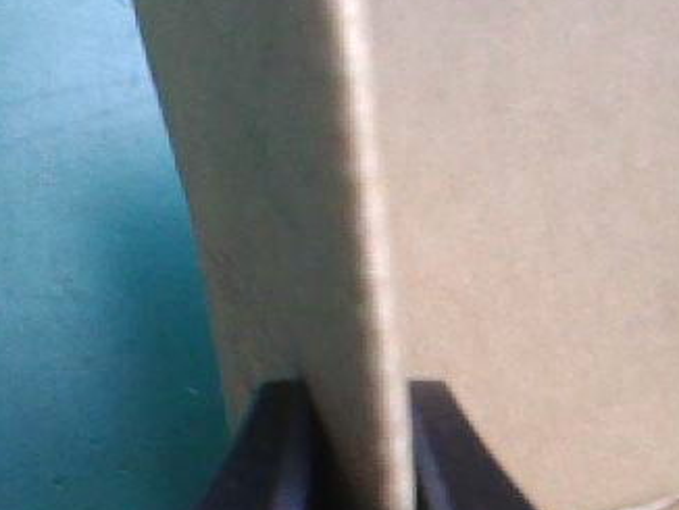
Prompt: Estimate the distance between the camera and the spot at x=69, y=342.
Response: 29.3 centimeters.

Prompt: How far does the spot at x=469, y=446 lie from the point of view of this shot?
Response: 9.9 centimeters.

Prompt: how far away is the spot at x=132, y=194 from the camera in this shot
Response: 30.3 centimeters.

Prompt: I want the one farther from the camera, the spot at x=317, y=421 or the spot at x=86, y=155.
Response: The spot at x=86, y=155.

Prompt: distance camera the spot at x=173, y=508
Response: 29.4 centimeters.

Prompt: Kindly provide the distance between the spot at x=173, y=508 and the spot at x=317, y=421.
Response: 19.8 centimeters.

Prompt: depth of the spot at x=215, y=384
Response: 30.3 centimeters.

